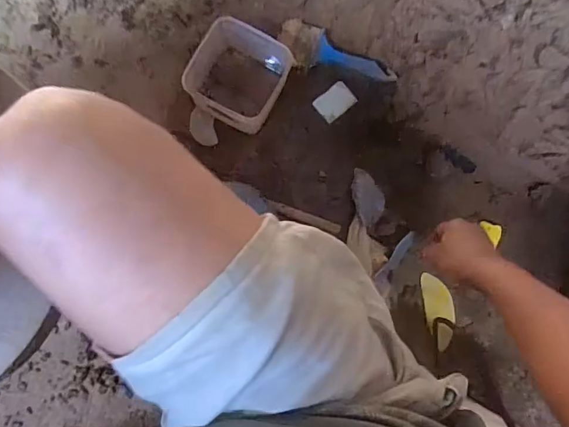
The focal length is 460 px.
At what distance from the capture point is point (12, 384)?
0.691 m

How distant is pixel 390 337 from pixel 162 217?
0.797 feet

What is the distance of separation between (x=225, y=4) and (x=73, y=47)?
25.2 cm

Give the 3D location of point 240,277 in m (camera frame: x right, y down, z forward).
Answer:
(-0.029, 0.041, 0.298)

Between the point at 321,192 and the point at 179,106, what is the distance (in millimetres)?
270

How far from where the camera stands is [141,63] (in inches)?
29.63

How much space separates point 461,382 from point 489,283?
141 millimetres

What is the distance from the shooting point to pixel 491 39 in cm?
67.1

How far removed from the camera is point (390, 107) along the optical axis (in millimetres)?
731

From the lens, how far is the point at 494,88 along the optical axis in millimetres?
686

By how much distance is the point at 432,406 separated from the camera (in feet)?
1.220

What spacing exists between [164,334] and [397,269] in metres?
0.527

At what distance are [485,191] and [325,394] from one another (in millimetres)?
546

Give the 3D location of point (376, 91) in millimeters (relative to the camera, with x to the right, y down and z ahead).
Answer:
(147, -195, 740)

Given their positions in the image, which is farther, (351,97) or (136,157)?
(351,97)

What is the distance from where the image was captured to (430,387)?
377mm

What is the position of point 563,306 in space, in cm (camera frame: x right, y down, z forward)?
(25.8, 8.6, 42.0)

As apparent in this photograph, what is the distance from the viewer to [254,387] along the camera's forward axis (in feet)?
1.032

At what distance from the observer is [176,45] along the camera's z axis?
0.758 meters

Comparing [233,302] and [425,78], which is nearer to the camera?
[233,302]
